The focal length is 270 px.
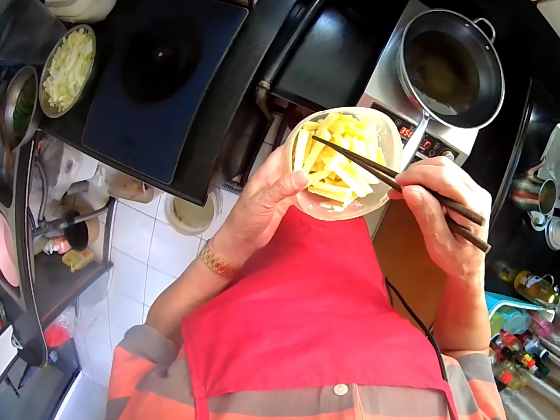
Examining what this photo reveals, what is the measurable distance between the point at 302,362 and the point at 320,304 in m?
0.099

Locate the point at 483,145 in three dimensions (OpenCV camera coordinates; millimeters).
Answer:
(716, -238, 737)

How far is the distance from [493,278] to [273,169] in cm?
90.0

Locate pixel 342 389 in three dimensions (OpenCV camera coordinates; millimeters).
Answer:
(40, 141, 172)

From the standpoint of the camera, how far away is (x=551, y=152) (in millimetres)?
508

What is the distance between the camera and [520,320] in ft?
1.759

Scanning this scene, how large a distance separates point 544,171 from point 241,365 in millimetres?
972

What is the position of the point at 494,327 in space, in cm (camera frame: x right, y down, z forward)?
(61.7, 37.2, 55.6)

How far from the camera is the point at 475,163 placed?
76.3 cm

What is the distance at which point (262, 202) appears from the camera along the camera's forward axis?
0.311m

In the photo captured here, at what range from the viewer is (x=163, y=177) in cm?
53.5

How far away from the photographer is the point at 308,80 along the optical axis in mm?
1637

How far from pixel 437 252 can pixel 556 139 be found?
2.680 ft

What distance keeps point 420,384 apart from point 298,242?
0.932ft

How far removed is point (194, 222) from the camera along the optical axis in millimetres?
1392

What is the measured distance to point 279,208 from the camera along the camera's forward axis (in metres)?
0.384

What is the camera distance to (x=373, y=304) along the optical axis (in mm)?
307
